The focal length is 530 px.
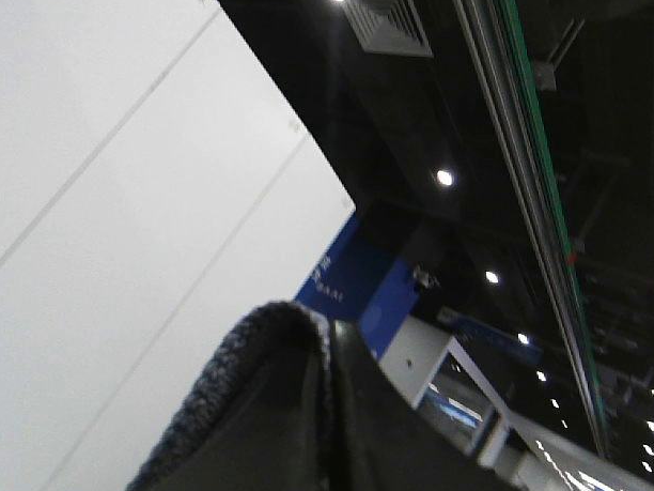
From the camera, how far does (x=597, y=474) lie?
16.667 ft

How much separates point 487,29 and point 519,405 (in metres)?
4.353

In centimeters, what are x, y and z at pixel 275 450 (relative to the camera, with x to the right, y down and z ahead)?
(-0.7, 2.7, 7.1)

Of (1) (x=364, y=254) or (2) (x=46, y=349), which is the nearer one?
(2) (x=46, y=349)

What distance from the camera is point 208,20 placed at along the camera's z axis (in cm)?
104.6

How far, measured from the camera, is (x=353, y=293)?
4.408 metres

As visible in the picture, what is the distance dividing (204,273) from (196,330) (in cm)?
14.2

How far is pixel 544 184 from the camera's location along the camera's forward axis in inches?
123.91

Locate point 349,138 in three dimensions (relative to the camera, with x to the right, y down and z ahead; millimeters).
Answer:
(195, -907, 4433)

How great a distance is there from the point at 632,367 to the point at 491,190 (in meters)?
2.406

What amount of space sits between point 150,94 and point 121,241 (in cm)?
29.4

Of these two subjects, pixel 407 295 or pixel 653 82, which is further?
pixel 407 295

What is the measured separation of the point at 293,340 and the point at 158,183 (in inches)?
40.65

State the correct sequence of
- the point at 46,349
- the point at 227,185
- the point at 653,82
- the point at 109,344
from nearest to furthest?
the point at 46,349
the point at 109,344
the point at 227,185
the point at 653,82

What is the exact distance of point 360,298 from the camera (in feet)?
14.321

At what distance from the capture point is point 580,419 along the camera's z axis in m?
5.487

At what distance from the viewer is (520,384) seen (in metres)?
5.700

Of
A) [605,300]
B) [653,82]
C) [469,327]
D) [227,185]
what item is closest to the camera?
[227,185]

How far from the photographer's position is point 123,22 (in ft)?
3.033

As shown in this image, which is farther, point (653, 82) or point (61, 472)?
point (653, 82)

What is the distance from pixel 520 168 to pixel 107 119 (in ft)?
8.140

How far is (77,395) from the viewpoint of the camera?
1.093 meters

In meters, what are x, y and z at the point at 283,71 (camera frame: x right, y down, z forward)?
(-0.345, -1.388, 4.143)
